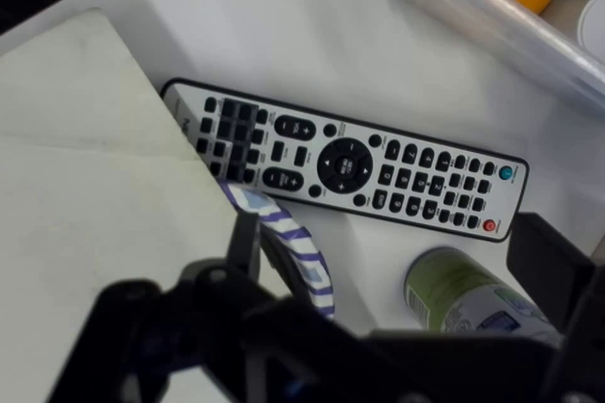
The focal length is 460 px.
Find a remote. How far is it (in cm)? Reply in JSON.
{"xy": [324, 160], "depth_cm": 24.5}
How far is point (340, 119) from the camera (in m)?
0.24
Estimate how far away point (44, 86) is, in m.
0.21
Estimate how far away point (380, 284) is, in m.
0.28
